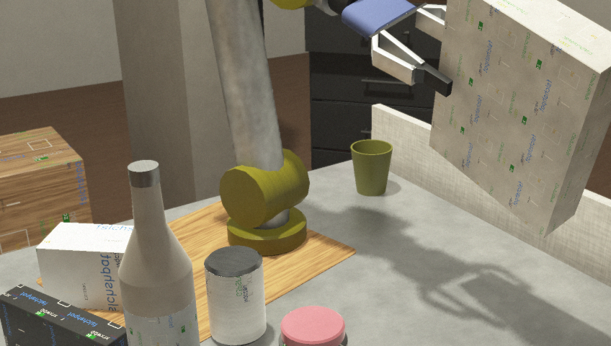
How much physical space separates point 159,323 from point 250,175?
1.283ft

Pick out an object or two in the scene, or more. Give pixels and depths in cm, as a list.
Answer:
- cup [371,166]: 132.0 cm
- box [83,264]: 100.6 cm

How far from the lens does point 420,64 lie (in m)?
0.89

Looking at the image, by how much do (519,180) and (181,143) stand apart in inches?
59.31

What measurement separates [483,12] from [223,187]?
0.53 meters

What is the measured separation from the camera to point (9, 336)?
0.94 meters

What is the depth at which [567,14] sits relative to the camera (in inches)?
29.48

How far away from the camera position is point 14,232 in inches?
85.89

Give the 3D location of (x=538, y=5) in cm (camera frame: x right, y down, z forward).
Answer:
(23.8, -17.1, 76.0)

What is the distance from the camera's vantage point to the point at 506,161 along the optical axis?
34.38 inches

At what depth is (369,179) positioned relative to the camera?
4.376 feet

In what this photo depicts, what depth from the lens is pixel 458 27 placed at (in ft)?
2.70

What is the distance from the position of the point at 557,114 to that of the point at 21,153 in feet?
6.15

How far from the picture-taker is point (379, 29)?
3.059 ft

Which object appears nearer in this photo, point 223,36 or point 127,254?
point 127,254

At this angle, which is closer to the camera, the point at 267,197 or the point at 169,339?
the point at 169,339

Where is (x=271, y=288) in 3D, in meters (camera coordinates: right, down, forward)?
(-0.049, 0.167, 1.074)

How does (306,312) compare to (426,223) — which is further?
(426,223)
